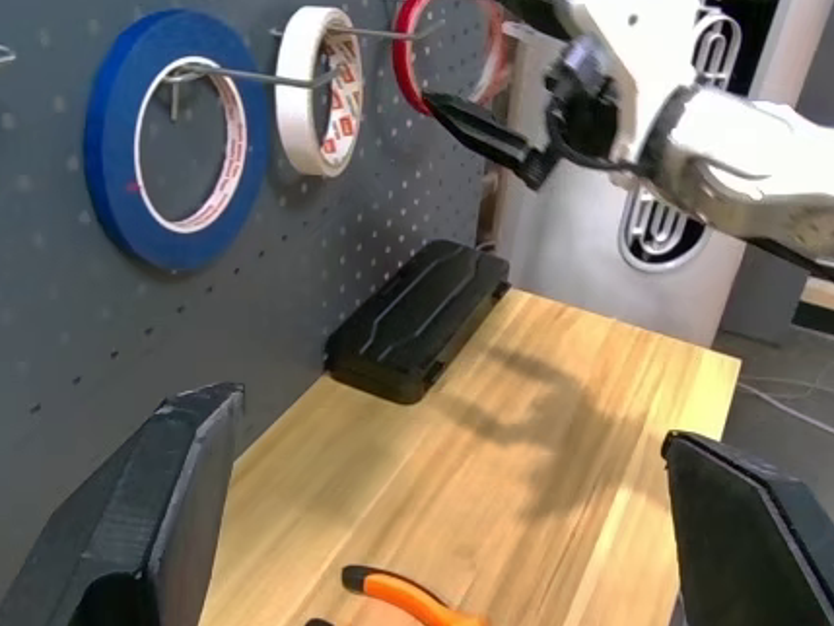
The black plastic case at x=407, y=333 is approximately 3.1 in in width.
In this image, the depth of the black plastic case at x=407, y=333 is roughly 22.5 in.
